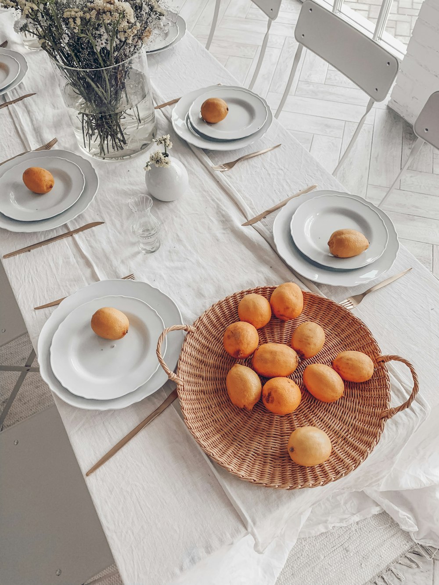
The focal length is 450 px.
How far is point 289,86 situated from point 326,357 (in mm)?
1167

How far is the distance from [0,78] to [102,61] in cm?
62

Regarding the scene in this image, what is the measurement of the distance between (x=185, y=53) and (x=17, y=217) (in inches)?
30.4

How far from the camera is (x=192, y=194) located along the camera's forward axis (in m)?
1.02

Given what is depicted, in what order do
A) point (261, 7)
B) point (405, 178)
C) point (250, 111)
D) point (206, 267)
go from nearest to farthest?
1. point (206, 267)
2. point (250, 111)
3. point (261, 7)
4. point (405, 178)

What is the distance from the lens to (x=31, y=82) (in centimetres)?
129

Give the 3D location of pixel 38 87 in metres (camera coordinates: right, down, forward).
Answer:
(-0.52, -0.59, 1.28)

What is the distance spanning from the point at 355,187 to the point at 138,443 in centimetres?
173

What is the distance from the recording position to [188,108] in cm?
117

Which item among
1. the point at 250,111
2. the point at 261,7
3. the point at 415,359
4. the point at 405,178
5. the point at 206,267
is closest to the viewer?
the point at 415,359

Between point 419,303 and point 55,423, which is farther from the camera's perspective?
point 55,423

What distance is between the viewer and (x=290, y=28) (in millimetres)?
2971

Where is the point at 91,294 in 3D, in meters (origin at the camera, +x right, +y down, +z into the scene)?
(-0.24, 0.00, 0.84)

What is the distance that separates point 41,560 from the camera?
0.88 meters

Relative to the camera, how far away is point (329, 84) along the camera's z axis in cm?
259

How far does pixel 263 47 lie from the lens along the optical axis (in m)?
1.68

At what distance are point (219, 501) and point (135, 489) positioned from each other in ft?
0.40

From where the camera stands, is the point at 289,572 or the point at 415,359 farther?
the point at 289,572

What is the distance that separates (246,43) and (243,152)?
217 cm

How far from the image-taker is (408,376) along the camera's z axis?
74 centimetres

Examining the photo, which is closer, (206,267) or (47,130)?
(206,267)

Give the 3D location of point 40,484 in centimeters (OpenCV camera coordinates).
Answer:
(-39, 41, 96)

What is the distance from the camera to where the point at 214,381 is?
2.36 ft
